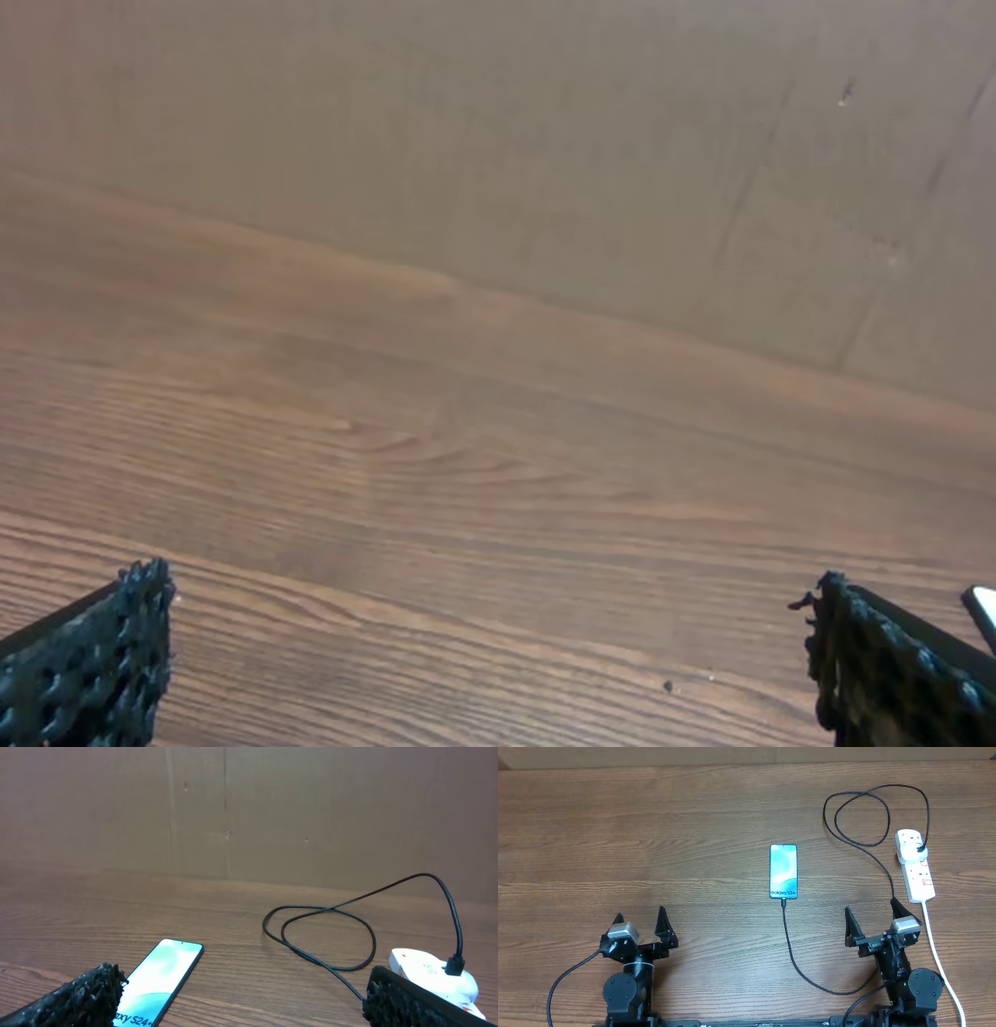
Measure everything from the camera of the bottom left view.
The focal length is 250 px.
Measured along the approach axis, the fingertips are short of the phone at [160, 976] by 18.9cm.
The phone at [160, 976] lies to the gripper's left.
